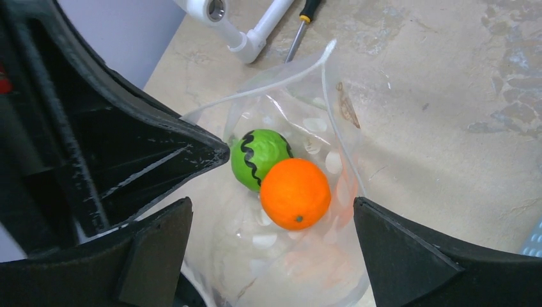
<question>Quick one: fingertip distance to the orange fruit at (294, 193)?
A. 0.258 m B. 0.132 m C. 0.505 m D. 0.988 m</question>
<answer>B</answer>
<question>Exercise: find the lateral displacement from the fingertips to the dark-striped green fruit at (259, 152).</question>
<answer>Left: 0.017 m.</answer>
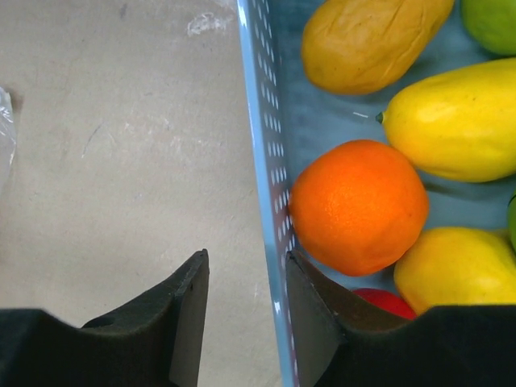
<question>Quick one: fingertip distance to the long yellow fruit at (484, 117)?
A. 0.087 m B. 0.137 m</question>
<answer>B</answer>
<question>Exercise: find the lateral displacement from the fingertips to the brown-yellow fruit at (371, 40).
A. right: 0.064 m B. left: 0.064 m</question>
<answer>A</answer>
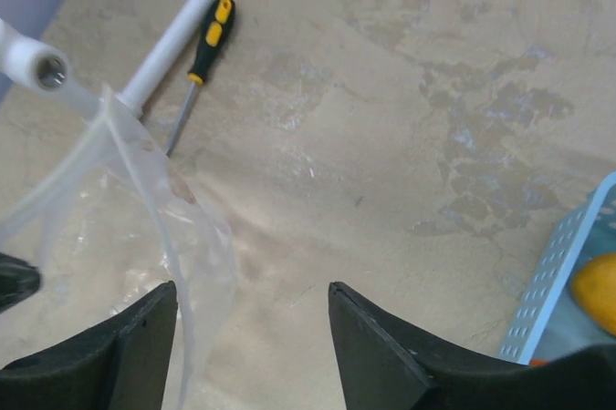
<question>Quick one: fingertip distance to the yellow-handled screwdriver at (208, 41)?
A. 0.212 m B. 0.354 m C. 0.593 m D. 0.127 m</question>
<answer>B</answer>
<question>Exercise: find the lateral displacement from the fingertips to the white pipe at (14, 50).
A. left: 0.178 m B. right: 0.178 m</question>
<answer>A</answer>
